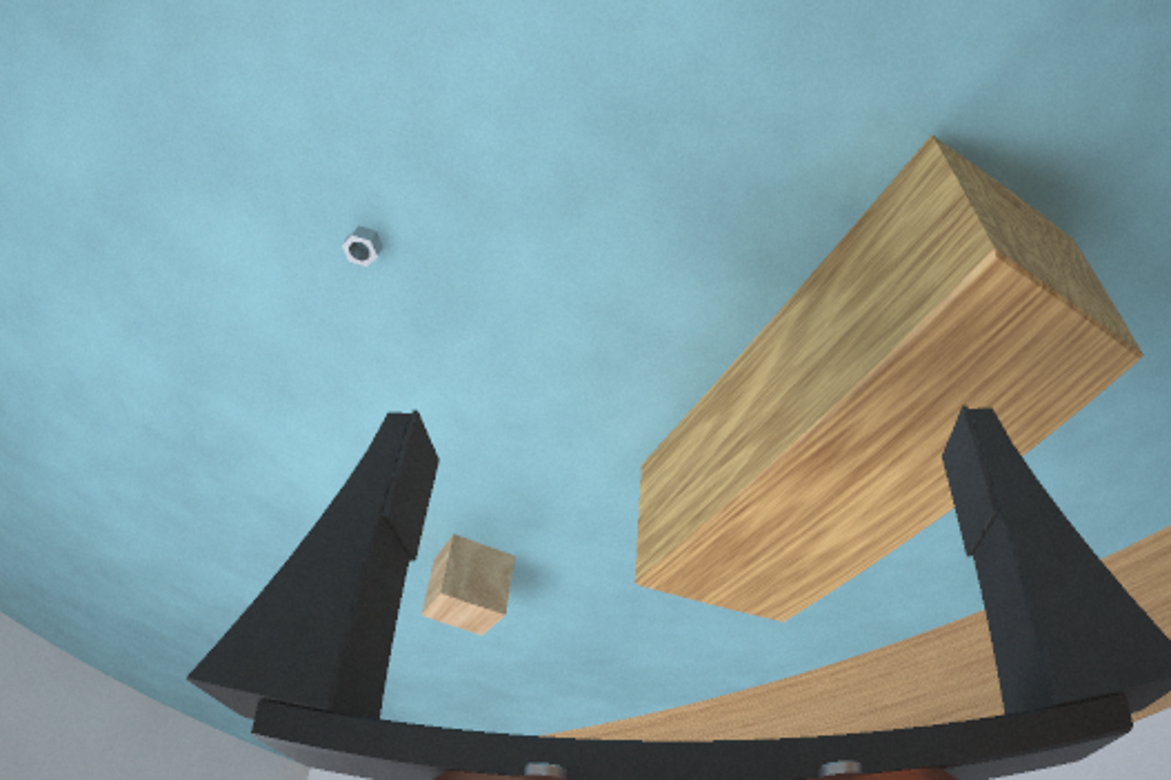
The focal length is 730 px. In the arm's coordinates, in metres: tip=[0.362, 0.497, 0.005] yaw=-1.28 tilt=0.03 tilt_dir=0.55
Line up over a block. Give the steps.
Block: pixel (876, 392)
Spot straight below the gripper: (691, 185)
Gap right in the image ≈ 0.041 m
Gap up in the image ≈ -0.023 m
Image right, in the arm's axes = (cos(yaw), sin(yaw)) = (cos(-1.28), sin(-1.28)) = (0.287, -0.958)
Image up, in the arm's axes = (-sin(yaw), cos(yaw)) = (0.958, 0.287)
Move = gap right * image right + gap up * image up = 0.041 * (0.287, -0.958) + (-0.023) * (0.958, 0.287) = (-0.010, -0.046) m
Target = tip + move = (0.362, 0.497) + (-0.010, -0.046) = (0.352, 0.451) m
Distance to move = sqrt((-0.010)^2 + (-0.046)^2) = 0.047 m
Lined up to begin with (within 0.02 m)? 0.047 >= 0.02, so no
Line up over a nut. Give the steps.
Nut: pixel (358, 252)
Spot straight below the gripper: (691, 185)
Gap right in the image ≈ -0.094 m
Gap up in the image ≈ -0.017 m
Image right, in the arm's axes = (cos(yaw), sin(yaw)) = (cos(-1.28), sin(-1.28)) = (0.287, -0.958)
Image up, in the arm's axes = (-sin(yaw), cos(yaw)) = (0.958, 0.287)
Move = gap right * image right + gap up * image up = -0.094 * (0.287, -0.958) + (-0.017) * (0.958, 0.287) = (-0.043, 0.085) m
Target = tip + move = (0.362, 0.497) + (-0.043, 0.085) = (0.319, 0.582) m
Distance to move = sqrt((-0.043)^2 + 0.085^2) = 0.095 m
Lined up to begin with (within 0.02 m)? 0.095 >= 0.02, so no
